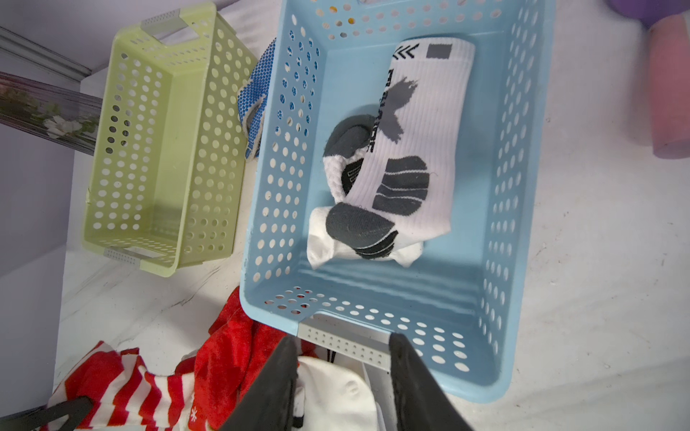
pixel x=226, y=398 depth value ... 21 centimeters
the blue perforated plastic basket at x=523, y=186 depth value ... 15 centimeters
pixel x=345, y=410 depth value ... 21 centimeters
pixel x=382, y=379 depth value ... 25 centimeters
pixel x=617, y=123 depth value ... 20 centimeters
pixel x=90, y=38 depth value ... 49 centimeters
